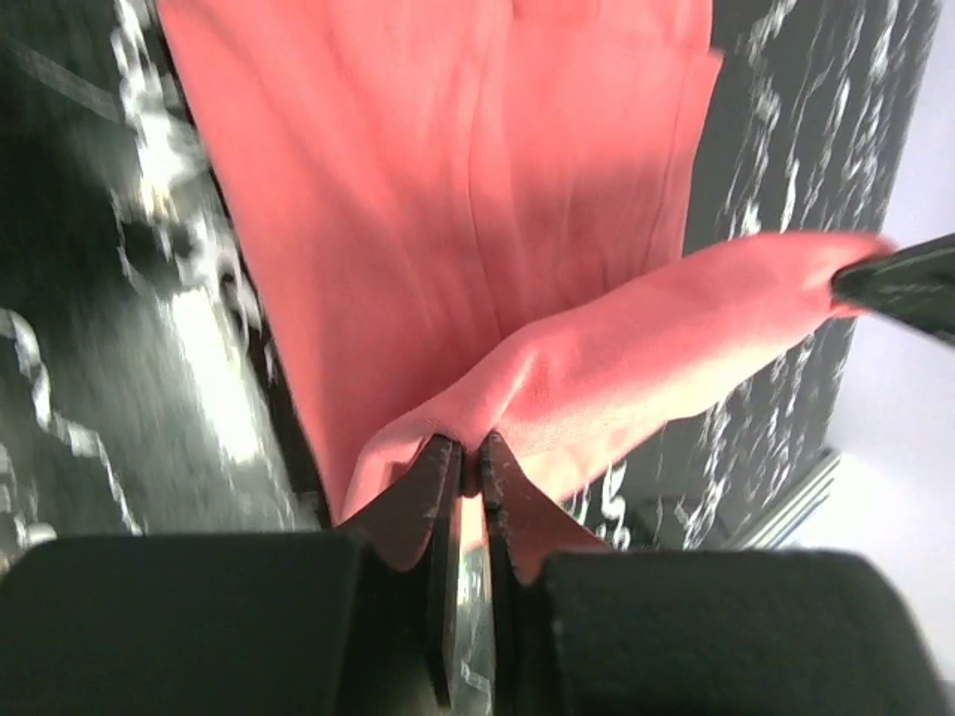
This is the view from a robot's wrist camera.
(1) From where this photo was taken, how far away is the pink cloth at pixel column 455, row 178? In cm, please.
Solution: 21.9 centimetres
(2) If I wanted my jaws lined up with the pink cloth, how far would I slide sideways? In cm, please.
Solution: 0.8 centimetres left
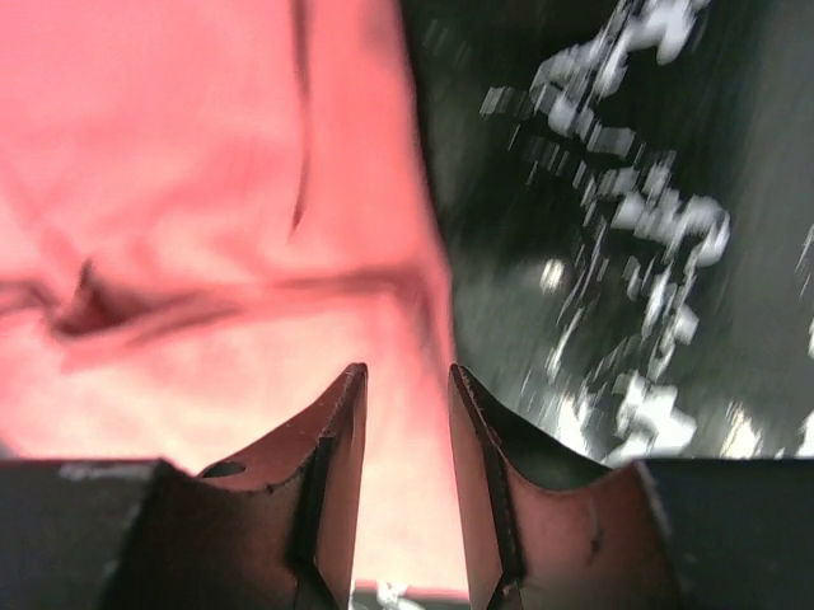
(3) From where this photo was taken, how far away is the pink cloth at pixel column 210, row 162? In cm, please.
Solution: 15.0 centimetres
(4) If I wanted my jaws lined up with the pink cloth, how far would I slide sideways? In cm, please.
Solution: 5.9 centimetres left
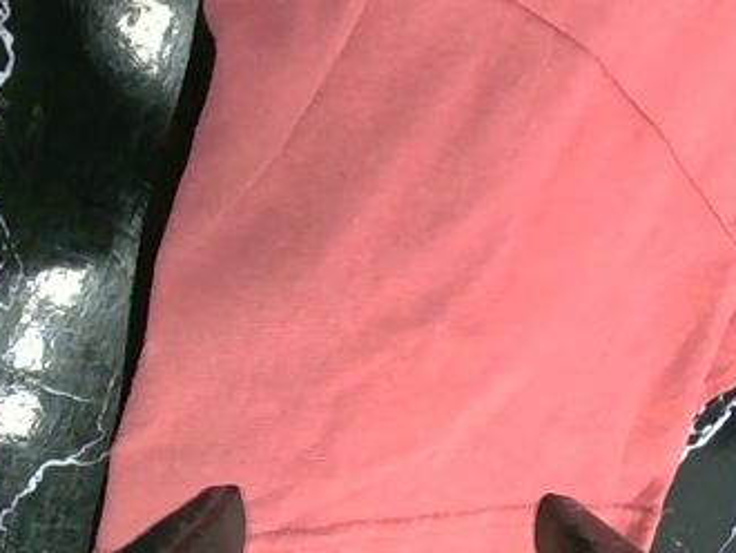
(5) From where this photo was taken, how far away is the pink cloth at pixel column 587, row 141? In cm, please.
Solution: 22.6 centimetres
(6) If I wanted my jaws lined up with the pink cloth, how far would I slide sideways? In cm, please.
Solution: 5.0 centimetres right
